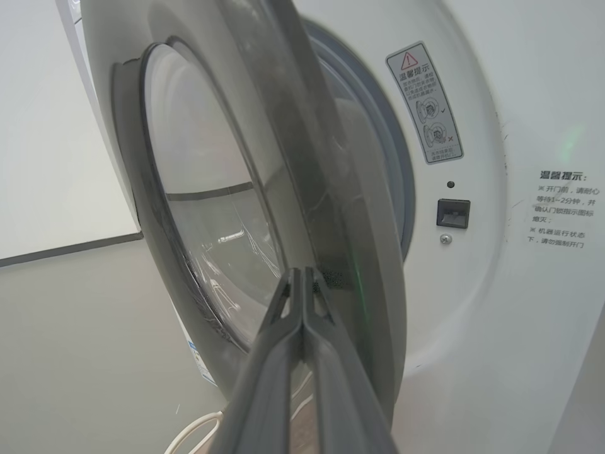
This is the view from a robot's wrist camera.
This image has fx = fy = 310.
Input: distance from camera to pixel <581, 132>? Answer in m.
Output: approx. 0.181 m
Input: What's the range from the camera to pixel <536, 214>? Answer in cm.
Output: approx. 21.4 cm
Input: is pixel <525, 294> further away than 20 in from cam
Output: nope
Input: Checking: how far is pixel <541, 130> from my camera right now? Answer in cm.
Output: approx. 19.4 cm
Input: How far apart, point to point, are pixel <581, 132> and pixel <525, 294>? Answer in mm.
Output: approx. 115 mm
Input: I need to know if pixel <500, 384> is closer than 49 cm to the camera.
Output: yep
